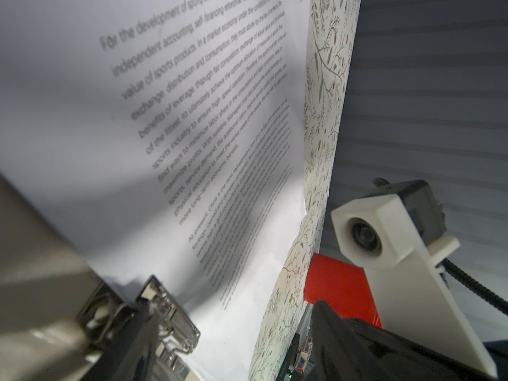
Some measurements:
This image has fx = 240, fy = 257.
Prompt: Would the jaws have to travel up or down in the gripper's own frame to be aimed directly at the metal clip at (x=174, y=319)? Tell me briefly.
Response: Move down.

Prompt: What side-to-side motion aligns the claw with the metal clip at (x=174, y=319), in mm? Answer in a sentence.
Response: For the fingers to line up with the metal clip at (x=174, y=319), the hand should shift 28mm to the left.

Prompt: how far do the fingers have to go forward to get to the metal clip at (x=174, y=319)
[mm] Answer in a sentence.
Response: Depth-wise, along the approach, the metal clip at (x=174, y=319) lies in front of the fingers by 15mm.

